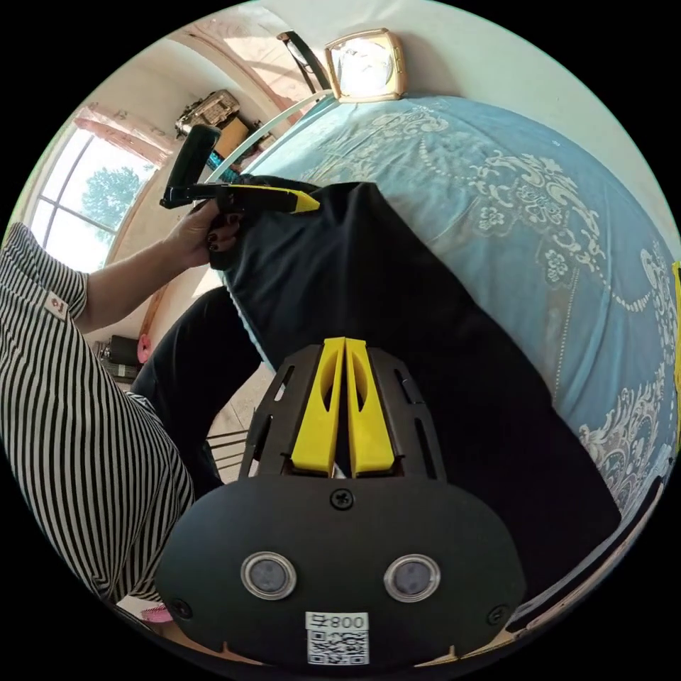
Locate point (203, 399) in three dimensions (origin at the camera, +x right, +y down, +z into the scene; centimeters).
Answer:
(-32.1, 12.2, 40.4)

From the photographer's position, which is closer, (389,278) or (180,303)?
(389,278)

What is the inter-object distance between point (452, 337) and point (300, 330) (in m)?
0.210

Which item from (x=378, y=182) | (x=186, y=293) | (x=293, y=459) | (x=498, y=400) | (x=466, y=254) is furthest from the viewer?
(x=186, y=293)

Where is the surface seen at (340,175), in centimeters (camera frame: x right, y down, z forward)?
(0.5, -40.6, 37.0)

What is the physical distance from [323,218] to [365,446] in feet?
1.239

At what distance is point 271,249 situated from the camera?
374mm

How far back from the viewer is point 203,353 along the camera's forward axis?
1.315ft

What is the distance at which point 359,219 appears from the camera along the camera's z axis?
0.894 ft

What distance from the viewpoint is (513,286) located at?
0.633 ft

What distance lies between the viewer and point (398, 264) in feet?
0.811

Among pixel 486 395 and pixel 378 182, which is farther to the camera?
pixel 378 182

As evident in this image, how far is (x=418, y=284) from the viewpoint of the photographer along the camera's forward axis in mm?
233

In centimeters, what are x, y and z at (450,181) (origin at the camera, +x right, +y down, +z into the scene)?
(20.5, -30.1, 25.3)

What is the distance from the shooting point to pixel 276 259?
0.360 meters

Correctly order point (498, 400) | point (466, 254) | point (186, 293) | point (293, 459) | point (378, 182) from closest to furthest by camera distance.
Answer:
point (293, 459), point (498, 400), point (466, 254), point (378, 182), point (186, 293)

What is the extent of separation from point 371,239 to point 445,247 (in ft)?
0.357

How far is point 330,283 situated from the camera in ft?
0.944

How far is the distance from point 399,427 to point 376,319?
0.192 metres

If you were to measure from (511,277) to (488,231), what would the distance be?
81 millimetres

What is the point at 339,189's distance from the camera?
308mm

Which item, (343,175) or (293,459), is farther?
(343,175)

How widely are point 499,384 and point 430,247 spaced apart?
0.672 ft
